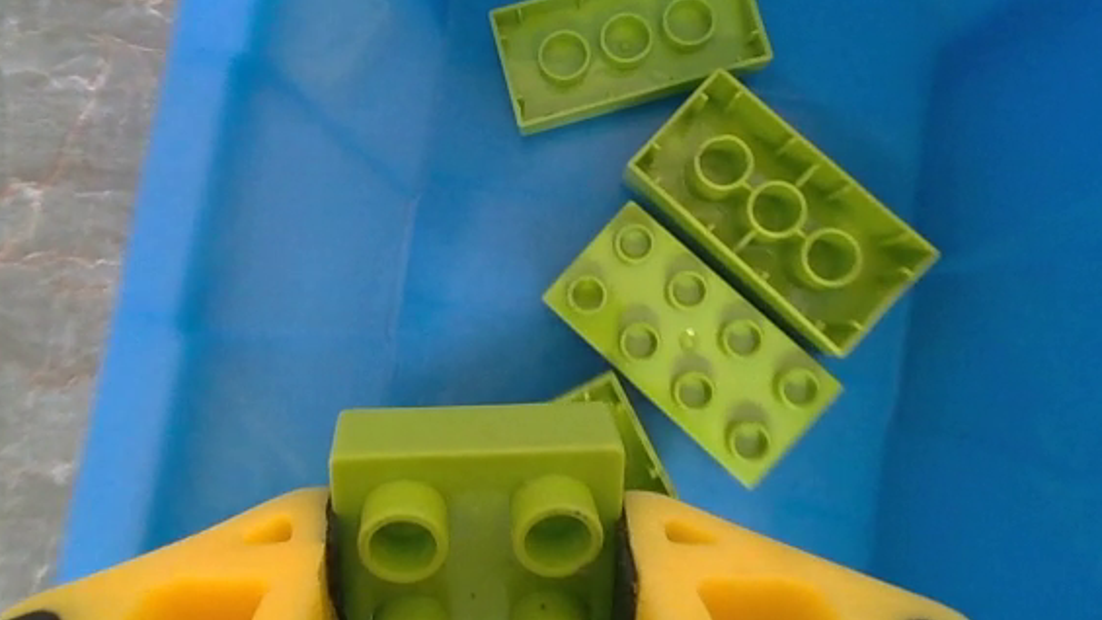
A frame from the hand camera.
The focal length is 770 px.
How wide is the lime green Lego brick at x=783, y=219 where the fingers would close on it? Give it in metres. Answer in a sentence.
The real-world width of the lime green Lego brick at x=783, y=219 is close to 0.034 metres.
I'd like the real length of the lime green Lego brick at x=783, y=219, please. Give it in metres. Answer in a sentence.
The longest measurement of the lime green Lego brick at x=783, y=219 is around 0.063 metres.
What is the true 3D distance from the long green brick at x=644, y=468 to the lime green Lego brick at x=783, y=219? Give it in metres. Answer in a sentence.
The long green brick at x=644, y=468 and the lime green Lego brick at x=783, y=219 sit about 0.065 metres from each other.
